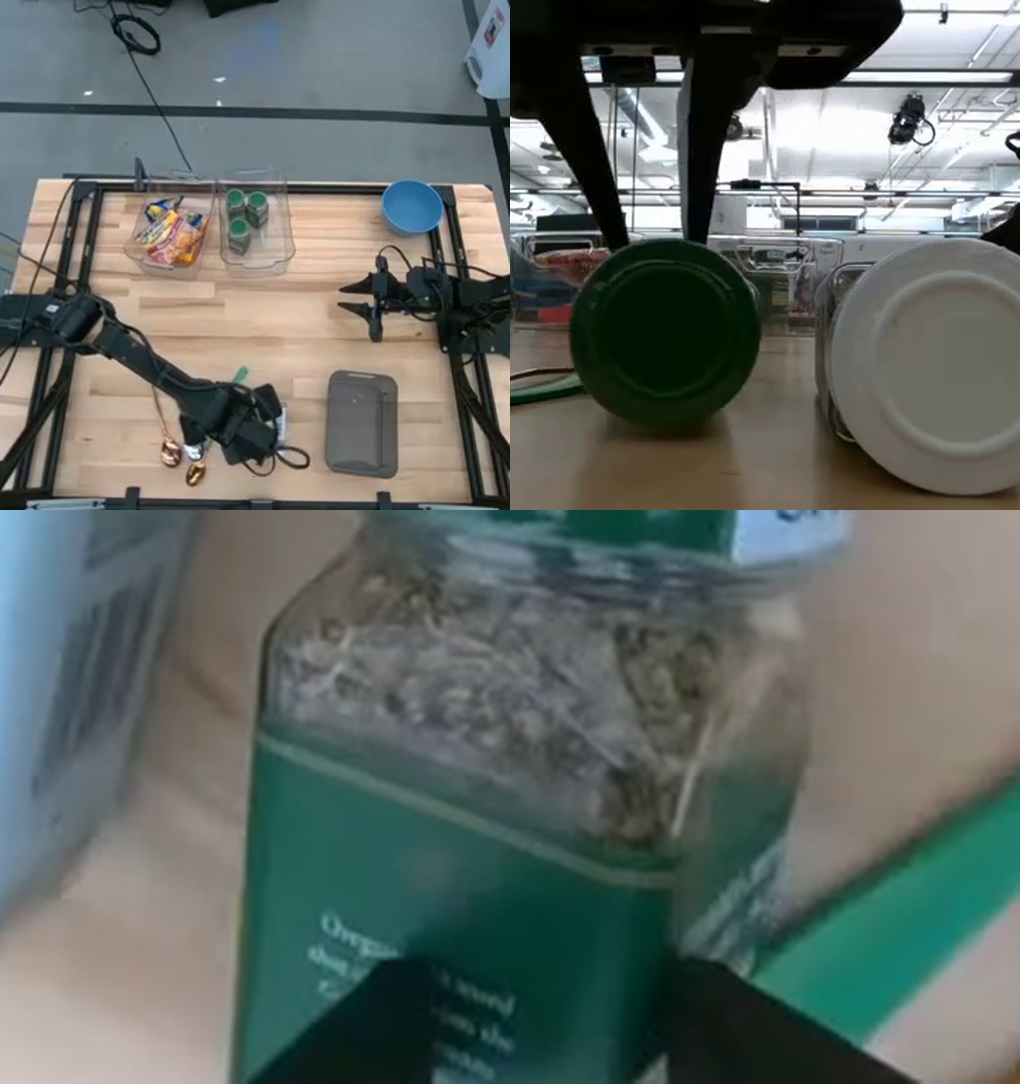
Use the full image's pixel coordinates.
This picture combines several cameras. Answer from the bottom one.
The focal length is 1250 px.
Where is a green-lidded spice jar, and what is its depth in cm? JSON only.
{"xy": [529, 836], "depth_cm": 9.4}
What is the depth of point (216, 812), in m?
0.157
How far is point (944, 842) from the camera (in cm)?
13.8
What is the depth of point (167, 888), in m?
0.163
